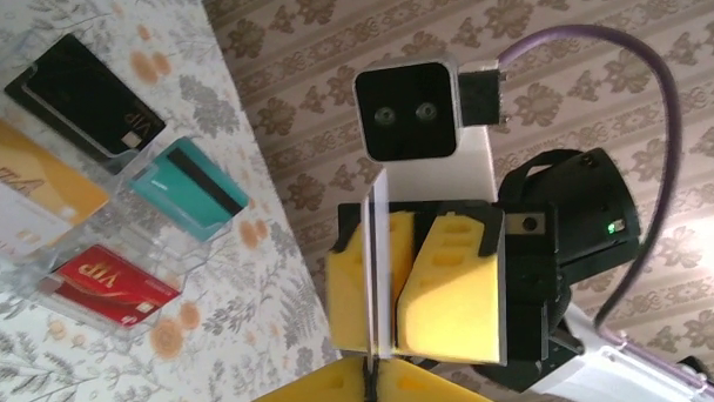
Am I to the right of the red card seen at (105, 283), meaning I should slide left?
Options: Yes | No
Yes
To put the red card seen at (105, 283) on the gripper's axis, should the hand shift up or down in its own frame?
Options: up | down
down
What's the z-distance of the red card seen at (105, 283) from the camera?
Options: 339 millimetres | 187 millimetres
339 millimetres
